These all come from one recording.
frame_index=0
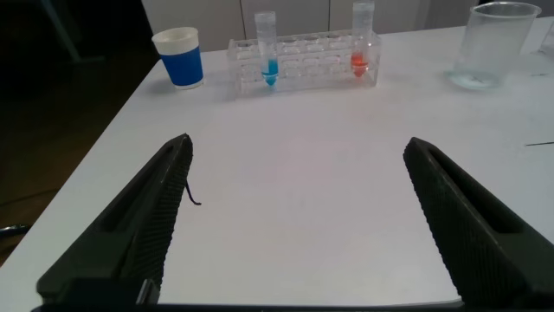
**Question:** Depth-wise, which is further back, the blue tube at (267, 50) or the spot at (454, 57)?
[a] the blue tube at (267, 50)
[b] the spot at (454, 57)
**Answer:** b

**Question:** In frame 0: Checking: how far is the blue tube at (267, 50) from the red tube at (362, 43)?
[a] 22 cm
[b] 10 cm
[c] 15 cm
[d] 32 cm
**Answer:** c

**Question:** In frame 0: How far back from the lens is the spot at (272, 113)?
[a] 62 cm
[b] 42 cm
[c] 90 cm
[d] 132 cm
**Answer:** b

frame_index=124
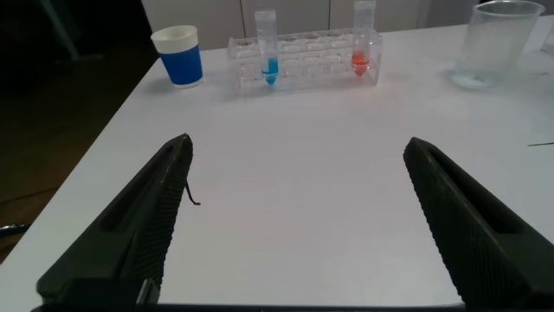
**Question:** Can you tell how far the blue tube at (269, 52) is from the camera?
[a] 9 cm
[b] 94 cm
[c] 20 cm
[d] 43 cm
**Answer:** d

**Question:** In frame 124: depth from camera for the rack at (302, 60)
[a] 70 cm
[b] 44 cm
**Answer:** b

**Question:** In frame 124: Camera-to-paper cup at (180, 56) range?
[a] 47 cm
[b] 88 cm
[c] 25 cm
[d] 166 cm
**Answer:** a

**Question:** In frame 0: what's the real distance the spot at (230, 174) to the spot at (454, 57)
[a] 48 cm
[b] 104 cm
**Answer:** a

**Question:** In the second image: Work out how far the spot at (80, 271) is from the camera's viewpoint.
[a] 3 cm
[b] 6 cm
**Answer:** b

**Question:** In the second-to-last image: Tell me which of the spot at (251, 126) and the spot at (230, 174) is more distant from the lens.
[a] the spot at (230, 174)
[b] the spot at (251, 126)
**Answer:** b

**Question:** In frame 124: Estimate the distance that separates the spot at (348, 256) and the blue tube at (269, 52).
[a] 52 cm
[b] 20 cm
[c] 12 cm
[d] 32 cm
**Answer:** d

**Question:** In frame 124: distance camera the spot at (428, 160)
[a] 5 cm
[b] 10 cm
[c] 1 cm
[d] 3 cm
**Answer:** b

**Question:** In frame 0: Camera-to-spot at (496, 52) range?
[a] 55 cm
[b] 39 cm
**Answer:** b

